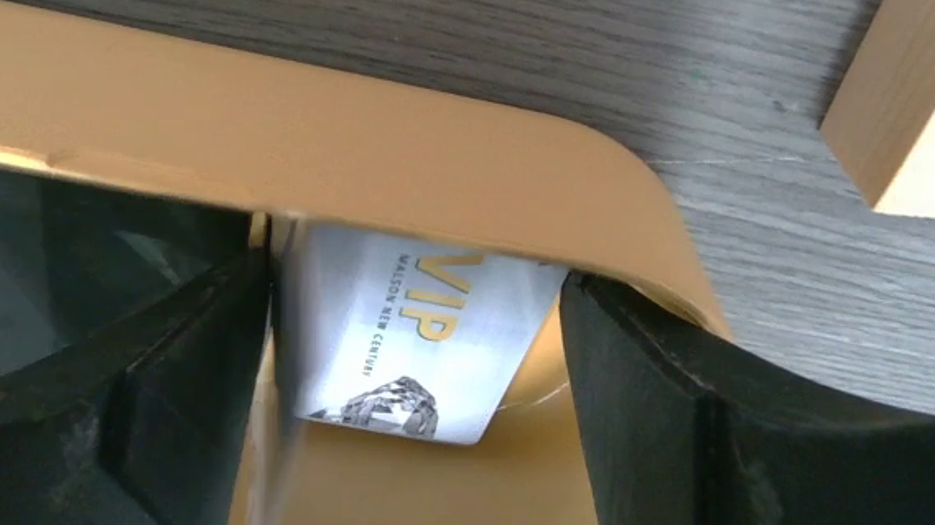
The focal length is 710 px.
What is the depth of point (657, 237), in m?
0.109
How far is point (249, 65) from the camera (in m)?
0.117
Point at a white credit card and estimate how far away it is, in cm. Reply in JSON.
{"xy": [412, 313], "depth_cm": 13.3}
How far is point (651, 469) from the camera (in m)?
0.091
